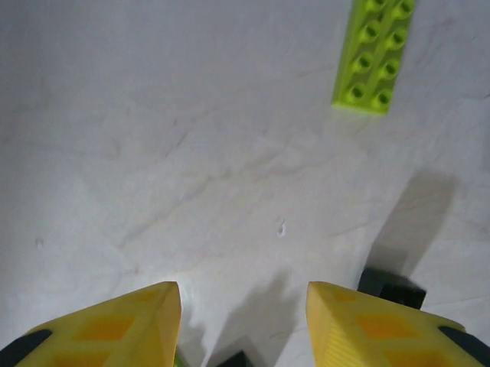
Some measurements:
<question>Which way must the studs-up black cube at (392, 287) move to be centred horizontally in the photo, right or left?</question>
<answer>Left</answer>
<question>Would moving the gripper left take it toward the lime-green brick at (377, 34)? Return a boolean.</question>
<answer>False</answer>
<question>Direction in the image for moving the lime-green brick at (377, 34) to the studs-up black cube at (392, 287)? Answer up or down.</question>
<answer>Down</answer>
